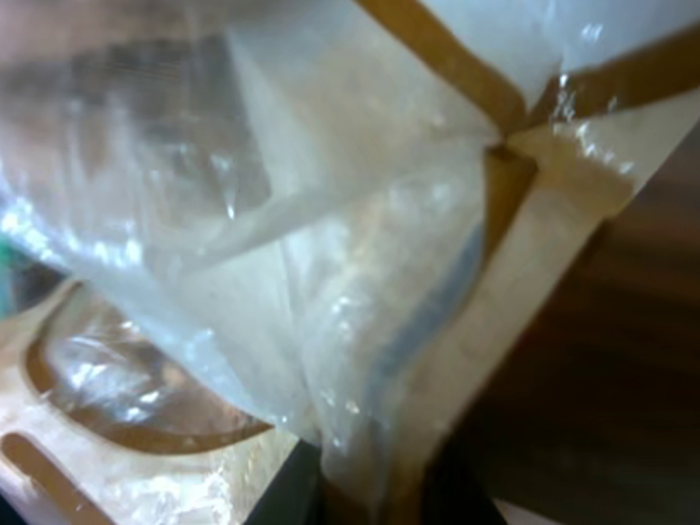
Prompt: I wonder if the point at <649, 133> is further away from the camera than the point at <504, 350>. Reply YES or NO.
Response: NO

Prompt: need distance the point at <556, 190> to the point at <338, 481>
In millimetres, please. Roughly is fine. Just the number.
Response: 52

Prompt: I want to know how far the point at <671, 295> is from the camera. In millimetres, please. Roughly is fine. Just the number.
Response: 60

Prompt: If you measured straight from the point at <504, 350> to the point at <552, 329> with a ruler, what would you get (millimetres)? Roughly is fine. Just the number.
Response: 9

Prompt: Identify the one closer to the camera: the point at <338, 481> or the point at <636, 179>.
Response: point at <636, 179>

